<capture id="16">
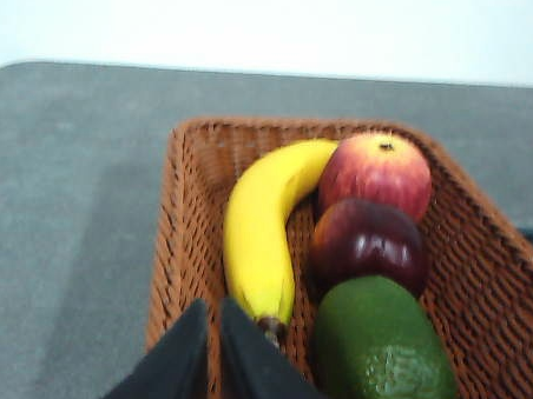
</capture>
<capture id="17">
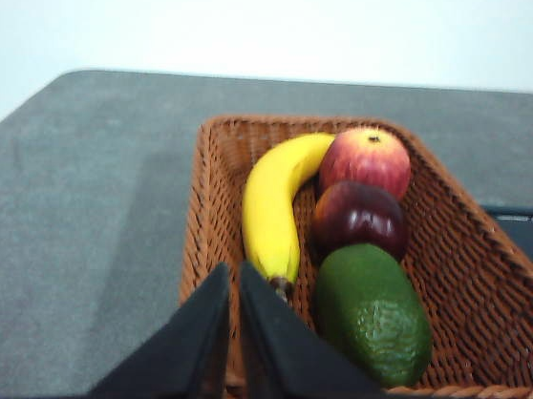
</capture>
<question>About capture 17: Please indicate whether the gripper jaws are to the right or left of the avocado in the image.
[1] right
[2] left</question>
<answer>2</answer>
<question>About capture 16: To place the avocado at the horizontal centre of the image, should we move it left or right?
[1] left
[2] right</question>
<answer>1</answer>
